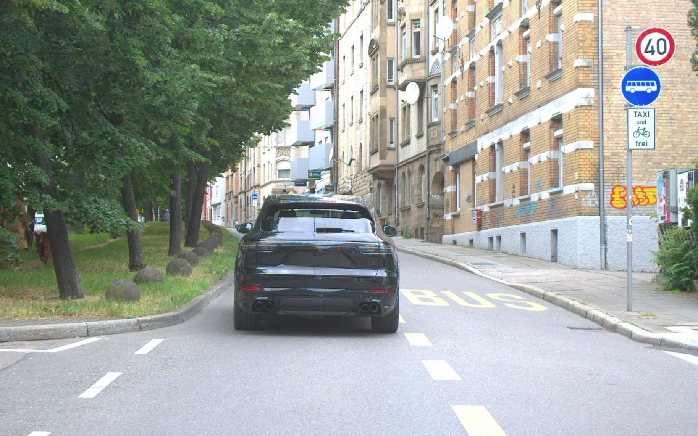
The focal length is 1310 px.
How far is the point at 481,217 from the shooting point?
48472 mm

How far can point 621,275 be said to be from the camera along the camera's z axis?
2961 cm

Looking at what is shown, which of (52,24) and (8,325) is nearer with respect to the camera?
(8,325)

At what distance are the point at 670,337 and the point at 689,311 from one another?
4.04 meters

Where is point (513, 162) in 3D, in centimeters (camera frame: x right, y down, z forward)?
(542, -183, 4314)

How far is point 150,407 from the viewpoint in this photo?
32.2 ft

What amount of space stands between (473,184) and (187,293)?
105 feet

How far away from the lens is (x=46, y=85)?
16.8m

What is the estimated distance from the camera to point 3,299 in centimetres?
1790

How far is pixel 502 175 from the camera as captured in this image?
146 feet

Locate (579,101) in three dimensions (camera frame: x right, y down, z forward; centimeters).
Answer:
(604, -305, 3438)

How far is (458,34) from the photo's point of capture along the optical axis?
50.1 metres

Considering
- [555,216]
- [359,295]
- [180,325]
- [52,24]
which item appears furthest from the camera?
[555,216]

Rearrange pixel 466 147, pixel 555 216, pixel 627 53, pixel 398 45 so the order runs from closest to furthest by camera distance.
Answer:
pixel 627 53 < pixel 555 216 < pixel 466 147 < pixel 398 45

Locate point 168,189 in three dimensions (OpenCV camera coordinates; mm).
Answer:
(-4290, -665, 31127)

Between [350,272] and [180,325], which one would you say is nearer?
[350,272]

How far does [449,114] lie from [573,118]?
19.2 m

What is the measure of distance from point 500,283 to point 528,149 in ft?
40.0

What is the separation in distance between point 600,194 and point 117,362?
22588 mm

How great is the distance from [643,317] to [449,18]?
37.5 metres

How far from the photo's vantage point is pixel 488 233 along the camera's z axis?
46.1m

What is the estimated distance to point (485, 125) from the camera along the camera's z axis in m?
47.1

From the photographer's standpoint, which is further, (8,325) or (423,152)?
(423,152)
